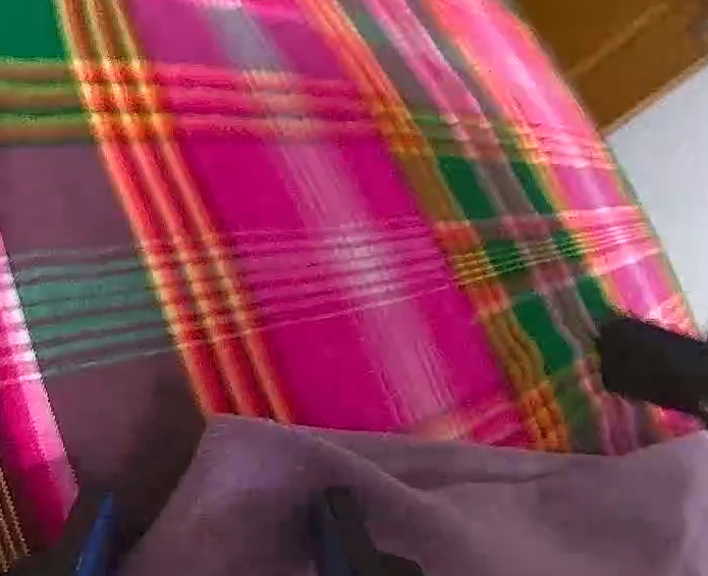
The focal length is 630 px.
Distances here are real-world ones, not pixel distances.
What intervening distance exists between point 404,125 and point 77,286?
0.637 feet

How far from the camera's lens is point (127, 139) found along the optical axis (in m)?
0.176

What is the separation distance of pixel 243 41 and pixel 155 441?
173 millimetres

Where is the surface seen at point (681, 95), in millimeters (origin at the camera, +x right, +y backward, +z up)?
(803, -1308, 459)

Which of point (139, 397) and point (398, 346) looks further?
point (398, 346)

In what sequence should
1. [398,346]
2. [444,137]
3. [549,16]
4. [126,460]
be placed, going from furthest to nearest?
[549,16], [444,137], [398,346], [126,460]

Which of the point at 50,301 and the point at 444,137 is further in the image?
the point at 444,137

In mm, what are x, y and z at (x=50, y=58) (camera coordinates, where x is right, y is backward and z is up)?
(-91, -170, 74)

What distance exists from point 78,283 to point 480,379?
0.156 m

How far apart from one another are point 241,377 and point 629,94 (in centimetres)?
130.8

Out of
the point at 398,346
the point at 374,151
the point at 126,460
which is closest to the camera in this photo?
the point at 126,460

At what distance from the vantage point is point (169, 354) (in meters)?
0.153

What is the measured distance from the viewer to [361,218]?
0.235 metres

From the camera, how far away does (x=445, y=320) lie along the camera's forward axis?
0.793ft

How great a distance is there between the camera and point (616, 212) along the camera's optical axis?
44.0 centimetres

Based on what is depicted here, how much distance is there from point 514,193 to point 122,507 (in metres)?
0.276

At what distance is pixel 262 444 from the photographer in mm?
137

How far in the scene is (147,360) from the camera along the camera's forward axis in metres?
0.148

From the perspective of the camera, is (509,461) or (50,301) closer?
(50,301)

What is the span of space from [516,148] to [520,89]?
95mm

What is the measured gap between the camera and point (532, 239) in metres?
0.327

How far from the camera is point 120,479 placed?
12.9cm

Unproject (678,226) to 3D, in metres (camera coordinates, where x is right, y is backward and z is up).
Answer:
(0.789, -1.358, 0.154)
